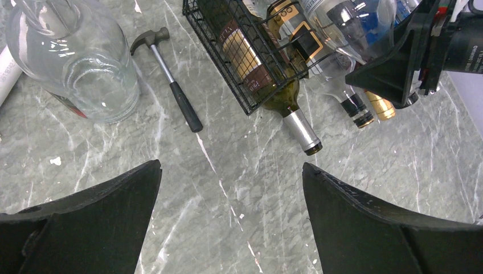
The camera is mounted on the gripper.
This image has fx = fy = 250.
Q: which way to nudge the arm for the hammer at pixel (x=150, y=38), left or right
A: I'd say left.
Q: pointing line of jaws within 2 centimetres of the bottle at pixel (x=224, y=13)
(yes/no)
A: No
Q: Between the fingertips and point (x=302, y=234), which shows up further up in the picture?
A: The fingertips are further up in the picture.
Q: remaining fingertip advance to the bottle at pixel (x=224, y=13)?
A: It's 27.4 centimetres.
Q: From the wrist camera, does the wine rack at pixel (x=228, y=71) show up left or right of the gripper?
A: Left, no doubt.
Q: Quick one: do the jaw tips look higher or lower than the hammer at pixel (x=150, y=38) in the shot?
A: In the shot, the jaw tips appear lower than the hammer at pixel (x=150, y=38).
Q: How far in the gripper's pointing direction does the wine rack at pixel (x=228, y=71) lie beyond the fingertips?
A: I'd say 25.0 centimetres.
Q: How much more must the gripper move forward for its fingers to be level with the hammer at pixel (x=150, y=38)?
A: 26.0 centimetres more.
